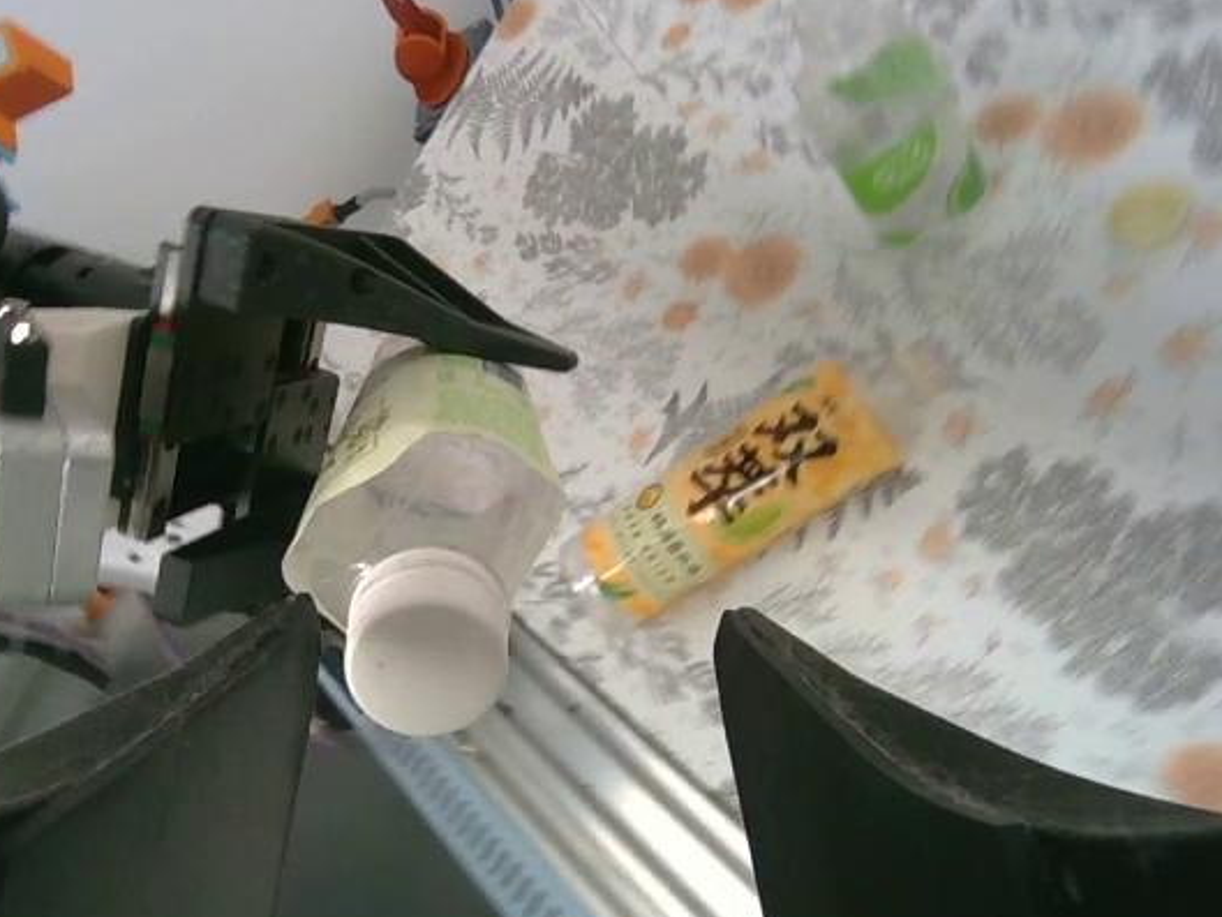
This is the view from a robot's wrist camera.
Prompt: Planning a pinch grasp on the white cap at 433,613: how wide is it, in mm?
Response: 28

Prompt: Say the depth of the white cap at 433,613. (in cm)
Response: 16.1

